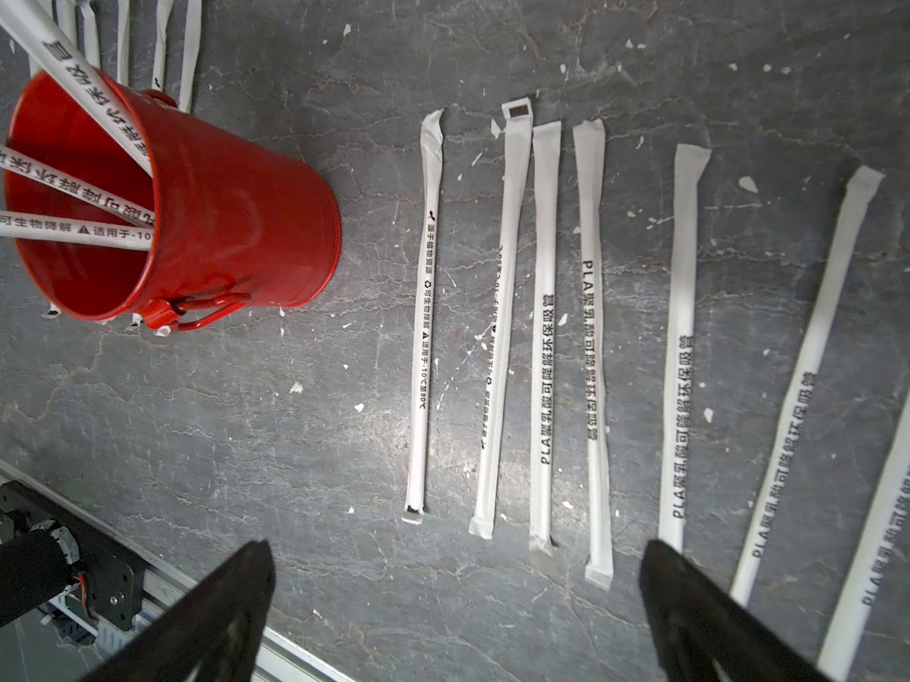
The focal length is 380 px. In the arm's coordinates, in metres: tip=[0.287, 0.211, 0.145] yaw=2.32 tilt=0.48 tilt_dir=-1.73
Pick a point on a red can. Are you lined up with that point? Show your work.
Red can: pixel (249, 223)
Where the gripper would land: (534, 413)
Error right in the image ≈ -0.127 m
Error up in the image ≈ 0.092 m
Image right, in the arm's axes = (cos(yaw), sin(yaw)) = (cos(2.32), sin(2.32)) = (-0.681, 0.732)
Image up, in the arm's axes = (-sin(yaw), cos(yaw)) = (-0.732, -0.681)
Move = error right × image right + error up × image up = -0.127 × (-0.681, 0.732) + 0.092 × (-0.732, -0.681) = (0.019, -0.156) m
New position = tip + move = (0.287, 0.211) + (0.019, -0.156) = (0.306, 0.055) m
Length of the move = √(0.019² + (-0.156)²) = 0.157 m
Lined up (within 0.02 m)? 0.157 ≥ 0.02, so no
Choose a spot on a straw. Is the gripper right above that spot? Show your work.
Straw: pixel (139, 235)
Where the gripper would land: (534, 413)
Error right in the image ≈ -0.162 m
Error up in the image ≈ 0.085 m
Image right, in the arm's axes = (cos(yaw), sin(yaw)) = (cos(2.32), sin(2.32)) = (-0.681, 0.732)
Image up, in the arm's axes = (-sin(yaw), cos(yaw)) = (-0.732, -0.681)
Move = error right × image right + error up × image up = -0.162 × (-0.681, 0.732) + 0.085 × (-0.732, -0.681) = (0.048, -0.176) m
New position = tip + move = (0.287, 0.211) + (0.048, -0.176) = (0.335, 0.035) m
Length of the move = √(0.048² + (-0.176)²) = 0.182 m
Lined up (within 0.02 m)? 0.182 ≥ 0.02, so no
